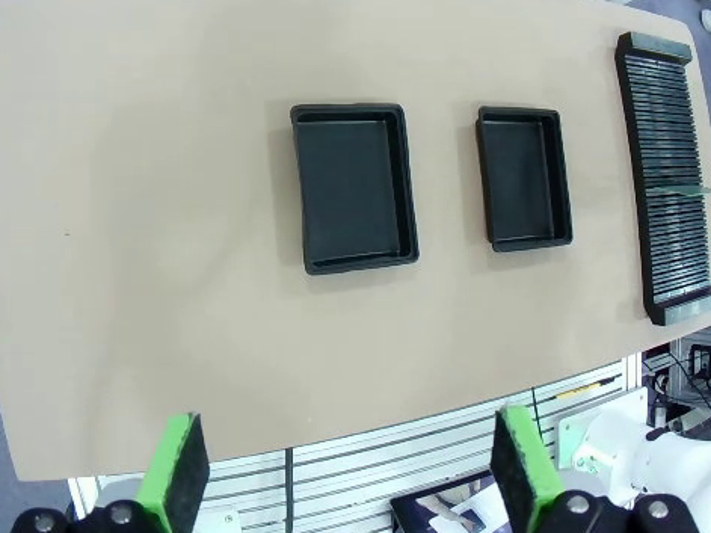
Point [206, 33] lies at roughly 57.2 cm from the camera.
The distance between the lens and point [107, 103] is 53.9 cm.
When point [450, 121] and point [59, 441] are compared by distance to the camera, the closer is point [59, 441].
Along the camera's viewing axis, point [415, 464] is 83.4 cm out.
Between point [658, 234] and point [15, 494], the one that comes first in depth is point [658, 234].
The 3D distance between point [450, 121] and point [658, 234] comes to 41.7 cm.
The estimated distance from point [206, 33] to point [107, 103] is 13.9 cm.
